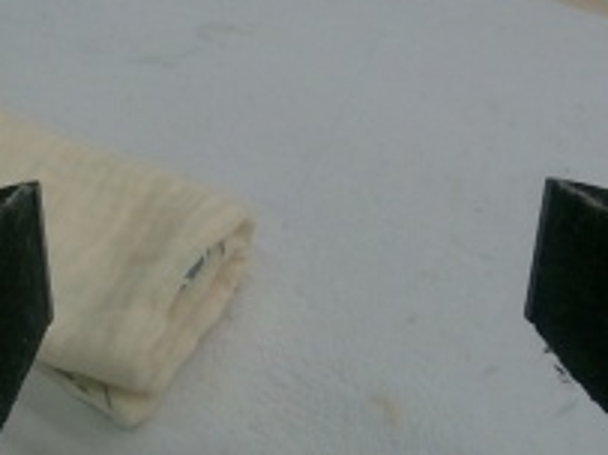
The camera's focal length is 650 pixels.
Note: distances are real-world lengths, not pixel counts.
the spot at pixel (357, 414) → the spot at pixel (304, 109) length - 13.8cm
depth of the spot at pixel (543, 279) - 10.9cm
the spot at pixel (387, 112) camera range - 28.9cm
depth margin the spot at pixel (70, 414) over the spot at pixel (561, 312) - 6.5cm
